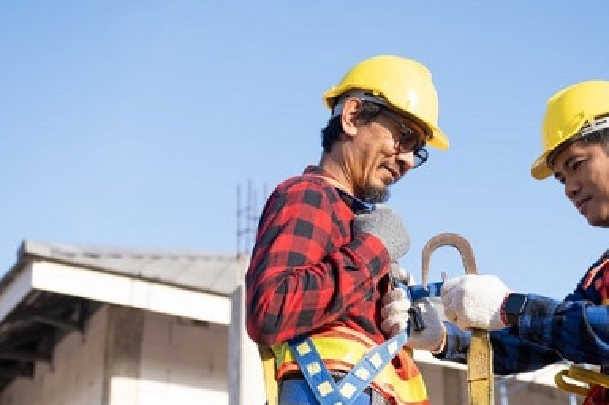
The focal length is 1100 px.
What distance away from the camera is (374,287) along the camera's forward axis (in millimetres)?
3195

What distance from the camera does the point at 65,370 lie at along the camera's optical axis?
12.1 m

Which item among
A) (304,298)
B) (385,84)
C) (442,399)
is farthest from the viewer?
(442,399)

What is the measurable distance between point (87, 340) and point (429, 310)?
8.67 meters

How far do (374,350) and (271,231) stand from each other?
464mm

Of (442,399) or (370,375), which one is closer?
(370,375)

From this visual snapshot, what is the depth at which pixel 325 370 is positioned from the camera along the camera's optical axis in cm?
301

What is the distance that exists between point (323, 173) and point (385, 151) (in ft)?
0.70

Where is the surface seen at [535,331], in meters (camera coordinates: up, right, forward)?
(-0.35, 0.63, 2.93)

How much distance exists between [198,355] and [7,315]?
197 cm

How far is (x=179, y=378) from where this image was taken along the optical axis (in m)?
11.2

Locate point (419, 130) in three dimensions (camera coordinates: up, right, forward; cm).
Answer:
(24, 38, 362)

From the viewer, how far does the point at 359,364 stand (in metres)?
3.03

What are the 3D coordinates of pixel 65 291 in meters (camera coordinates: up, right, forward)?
(-0.84, -2.23, 10.35)

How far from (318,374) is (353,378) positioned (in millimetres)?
97

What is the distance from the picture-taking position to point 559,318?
2879 millimetres

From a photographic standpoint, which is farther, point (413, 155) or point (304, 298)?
point (413, 155)

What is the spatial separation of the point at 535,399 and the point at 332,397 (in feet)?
38.3

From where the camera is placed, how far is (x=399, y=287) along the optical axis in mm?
3412

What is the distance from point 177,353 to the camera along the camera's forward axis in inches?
446

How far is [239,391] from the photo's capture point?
366 inches

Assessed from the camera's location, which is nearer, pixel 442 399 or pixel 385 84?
pixel 385 84

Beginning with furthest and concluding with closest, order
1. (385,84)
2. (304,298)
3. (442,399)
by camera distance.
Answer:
(442,399) → (385,84) → (304,298)
